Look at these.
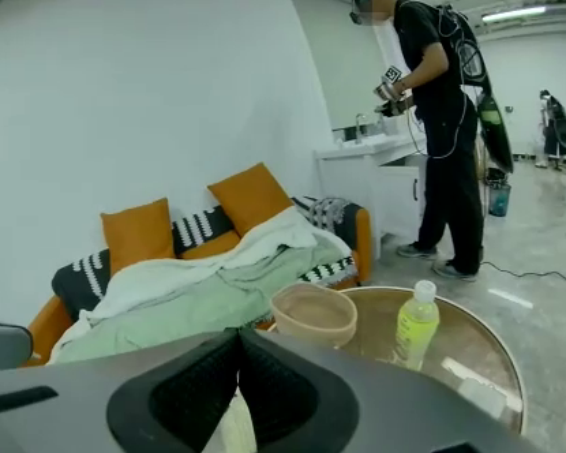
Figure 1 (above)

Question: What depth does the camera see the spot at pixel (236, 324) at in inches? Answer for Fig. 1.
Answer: Roughly 26.5 inches

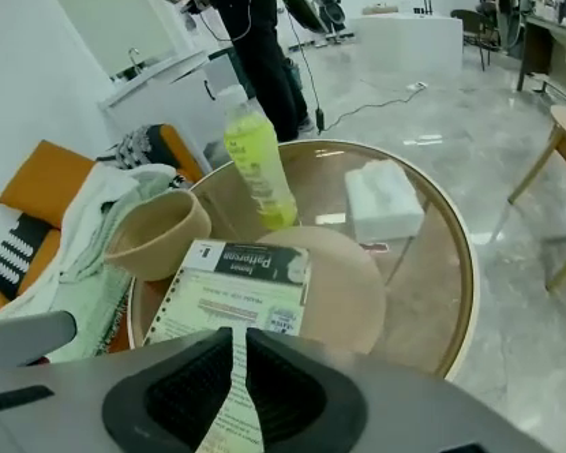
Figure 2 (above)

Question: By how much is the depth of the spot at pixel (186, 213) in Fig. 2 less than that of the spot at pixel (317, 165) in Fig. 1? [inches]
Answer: 49.7 inches

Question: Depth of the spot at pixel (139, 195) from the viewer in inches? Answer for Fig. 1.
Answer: Roughly 38.2 inches

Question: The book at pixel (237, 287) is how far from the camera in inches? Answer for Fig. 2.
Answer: Roughly 8.7 inches

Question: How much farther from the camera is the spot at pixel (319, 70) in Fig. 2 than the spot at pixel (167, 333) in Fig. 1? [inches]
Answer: 75.6 inches

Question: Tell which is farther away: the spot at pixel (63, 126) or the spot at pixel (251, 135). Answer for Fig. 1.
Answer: The spot at pixel (251, 135)

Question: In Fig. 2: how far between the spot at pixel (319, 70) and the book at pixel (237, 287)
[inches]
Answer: Roughly 128.4 inches

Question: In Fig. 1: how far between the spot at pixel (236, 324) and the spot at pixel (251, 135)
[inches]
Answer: Roughly 44.6 inches

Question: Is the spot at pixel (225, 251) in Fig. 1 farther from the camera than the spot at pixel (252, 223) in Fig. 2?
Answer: Yep

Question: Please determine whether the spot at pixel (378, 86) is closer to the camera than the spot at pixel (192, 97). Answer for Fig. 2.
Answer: Nope

